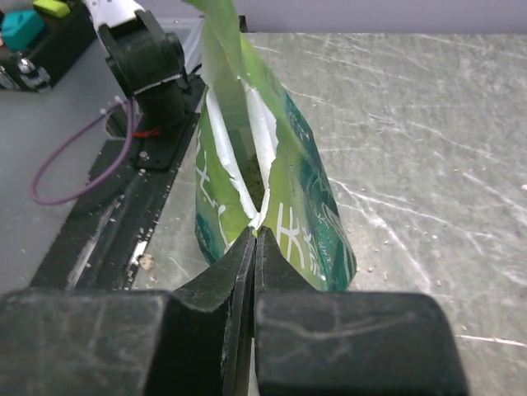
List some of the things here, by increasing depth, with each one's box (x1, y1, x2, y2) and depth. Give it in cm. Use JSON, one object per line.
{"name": "teal plastic block", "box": [2, 10, 44, 52], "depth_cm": 52.7}
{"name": "black tray", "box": [0, 1, 96, 92], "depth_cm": 53.0}

